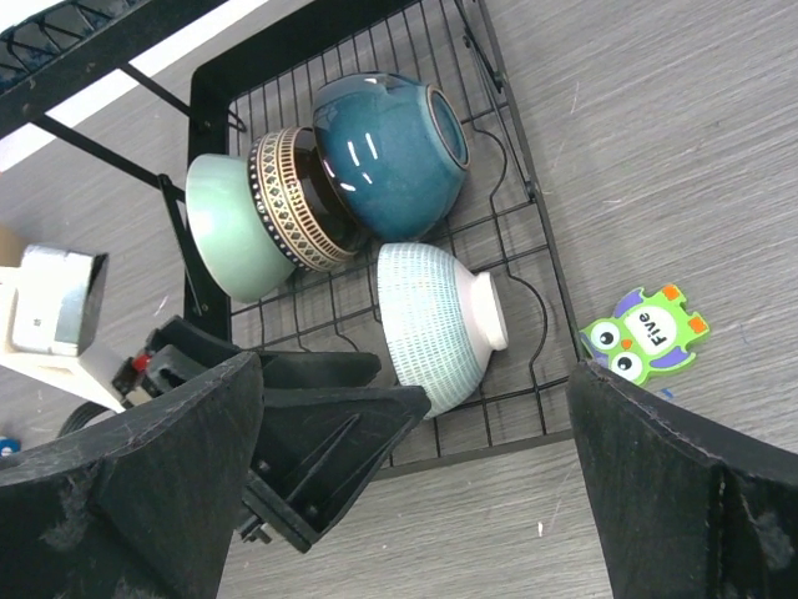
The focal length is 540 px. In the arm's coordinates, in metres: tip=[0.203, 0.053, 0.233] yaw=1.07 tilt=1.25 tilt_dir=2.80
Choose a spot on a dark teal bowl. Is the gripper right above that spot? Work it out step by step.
Dark teal bowl: pixel (393, 146)
Going straight down, the gripper lands at: (570, 442)
Error right in the picture ≈ -0.068 m
Error up in the picture ≈ 0.168 m
Picture right, in the arm's axes = (cos(yaw), sin(yaw)) = (cos(1.07), sin(1.07)) = (0.480, 0.877)
Picture up, in the arm's axes = (-sin(yaw), cos(yaw)) = (-0.877, 0.480)
Move = error right × picture right + error up × picture up = -0.068 × (0.480, 0.877) + 0.168 × (-0.877, 0.480) = (-0.180, 0.021) m
Goal = tip + move = (0.203, 0.053) + (-0.180, 0.021) = (0.023, 0.074) m
Length of the move = √((-0.180)² + 0.021²) = 0.181 m
Lined up (within 0.02 m)? 0.181 ≥ 0.02, so no
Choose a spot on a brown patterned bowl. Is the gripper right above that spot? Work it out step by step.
Brown patterned bowl: pixel (319, 236)
Going straight down, the gripper lands at: (570, 442)
Error right in the picture ≈ -0.139 m
Error up in the picture ≈ 0.136 m
Picture right, in the arm's axes = (cos(yaw), sin(yaw)) = (cos(1.07), sin(1.07)) = (0.480, 0.877)
Picture up, in the arm's axes = (-sin(yaw), cos(yaw)) = (-0.877, 0.480)
Move = error right × picture right + error up × picture up = -0.139 × (0.480, 0.877) + 0.136 × (-0.877, 0.480) = (-0.186, -0.057) m
Goal = tip + move = (0.203, 0.053) + (-0.186, -0.057) = (0.017, -0.004) m
Length of the move = √((-0.186)² + (-0.057)²) = 0.195 m
Lined up (within 0.02 m)? 0.195 ≥ 0.02, so no
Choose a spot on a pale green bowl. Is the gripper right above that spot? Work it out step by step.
Pale green bowl: pixel (249, 267)
Going straight down, the gripper lands at: (570, 442)
Error right in the picture ≈ -0.200 m
Error up in the picture ≈ 0.124 m
Picture right, in the arm's axes = (cos(yaw), sin(yaw)) = (cos(1.07), sin(1.07)) = (0.480, 0.877)
Picture up, in the arm's axes = (-sin(yaw), cos(yaw)) = (-0.877, 0.480)
Move = error right × picture right + error up × picture up = -0.200 × (0.480, 0.877) + 0.124 × (-0.877, 0.480) = (-0.205, -0.116) m
Goal = tip + move = (0.203, 0.053) + (-0.205, -0.116) = (-0.002, -0.063) m
Length of the move = √((-0.205)² + (-0.116)²) = 0.236 m
Lined up (within 0.02 m)? 0.236 ≥ 0.02, so no
